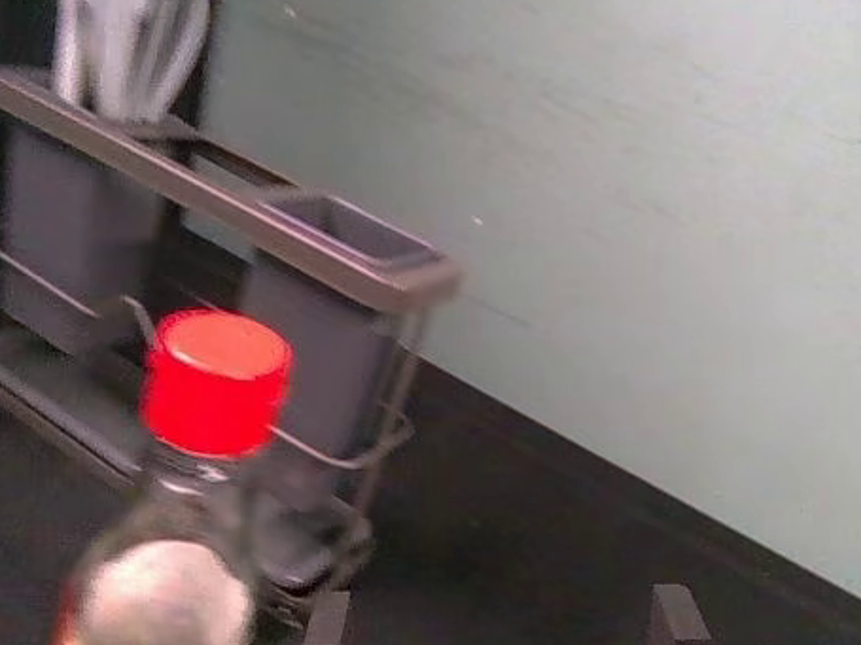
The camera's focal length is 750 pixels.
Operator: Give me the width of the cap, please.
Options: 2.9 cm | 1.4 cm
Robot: 2.9 cm
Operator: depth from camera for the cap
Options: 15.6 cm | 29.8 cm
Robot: 15.6 cm
